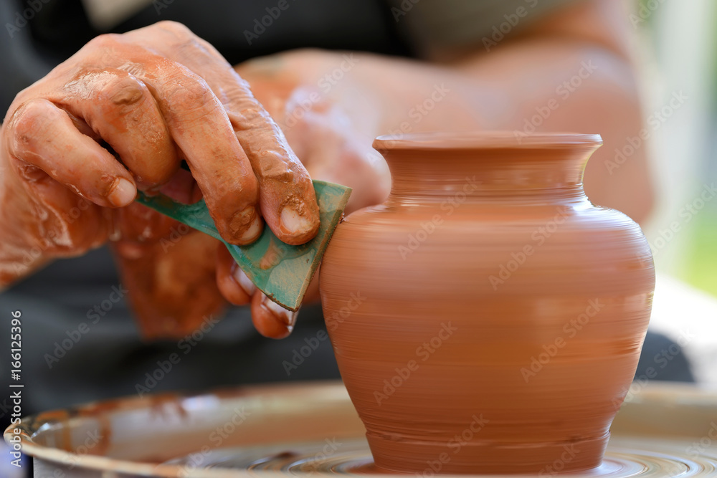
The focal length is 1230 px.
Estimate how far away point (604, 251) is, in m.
0.453
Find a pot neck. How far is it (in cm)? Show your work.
Location: (488, 175)
Opposite edges: (391, 175), (583, 172)
Span in pixels = √((583 - 391)² + (175 - 172)²) = 192 px
Actual span ≈ 7.3 cm
Depth = focal length · actual span / span in pixels = 1230 · 7.3 / 192 = 46.8 cm
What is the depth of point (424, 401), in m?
0.461
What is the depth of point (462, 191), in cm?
46.6
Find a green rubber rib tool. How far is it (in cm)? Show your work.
Location: (267, 249)
Opposite edges: (137, 201), (322, 254)
Span in pixels = √((322 - 137)² + (254 - 201)²) = 192 px
Actual span ≈ 7.6 cm
Depth = focal length · actual span / span in pixels = 1230 · 7.6 / 192 = 48.7 cm
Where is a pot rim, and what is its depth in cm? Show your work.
Location: (485, 140)
Opposite edges: (373, 144), (601, 140)
Span in pixels = √((601 - 373)² + (144 - 140)²) = 228 px
Actual span ≈ 8.5 cm
Depth = focal length · actual span / span in pixels = 1230 · 8.5 / 228 = 45.9 cm
